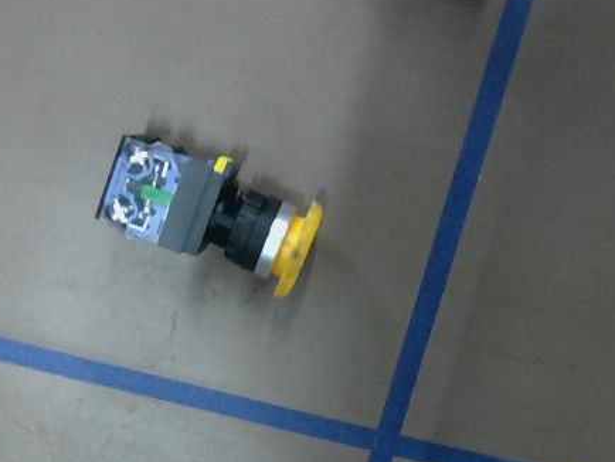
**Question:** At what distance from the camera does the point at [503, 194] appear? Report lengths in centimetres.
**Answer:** 26.7cm

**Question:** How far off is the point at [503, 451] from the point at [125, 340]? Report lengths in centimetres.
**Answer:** 16.7cm

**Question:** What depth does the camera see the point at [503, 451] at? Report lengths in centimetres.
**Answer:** 28.2cm

